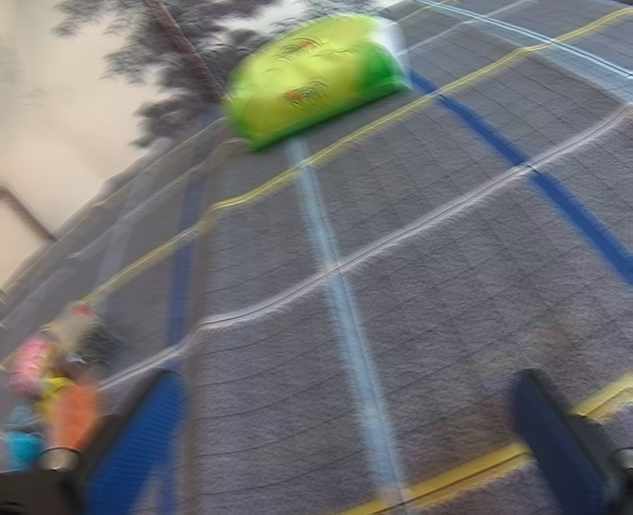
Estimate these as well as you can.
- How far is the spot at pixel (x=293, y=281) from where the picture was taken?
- 20.2 centimetres.
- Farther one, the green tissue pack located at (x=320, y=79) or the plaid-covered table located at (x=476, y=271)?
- The green tissue pack.
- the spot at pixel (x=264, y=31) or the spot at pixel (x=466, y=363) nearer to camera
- The spot at pixel (x=466, y=363).
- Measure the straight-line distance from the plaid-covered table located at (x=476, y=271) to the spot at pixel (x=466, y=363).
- 3.9 centimetres.
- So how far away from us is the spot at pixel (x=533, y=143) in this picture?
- 17.8 centimetres.
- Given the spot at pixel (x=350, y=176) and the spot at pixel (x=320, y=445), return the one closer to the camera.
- The spot at pixel (x=320, y=445).
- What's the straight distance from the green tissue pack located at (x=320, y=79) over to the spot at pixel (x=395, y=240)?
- 15.4 centimetres.
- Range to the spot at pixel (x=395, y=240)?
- 18.4 centimetres.
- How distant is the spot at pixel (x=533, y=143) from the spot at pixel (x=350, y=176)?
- 10.6 centimetres.
